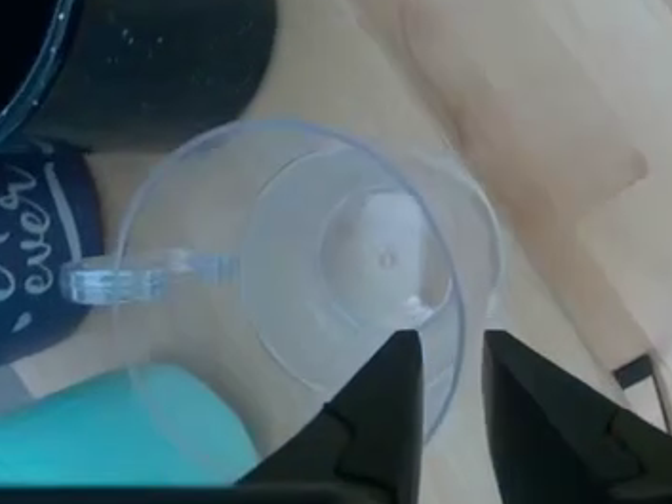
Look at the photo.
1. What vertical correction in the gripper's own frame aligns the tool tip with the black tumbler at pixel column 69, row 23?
57 mm up.
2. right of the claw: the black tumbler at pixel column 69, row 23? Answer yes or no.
No.
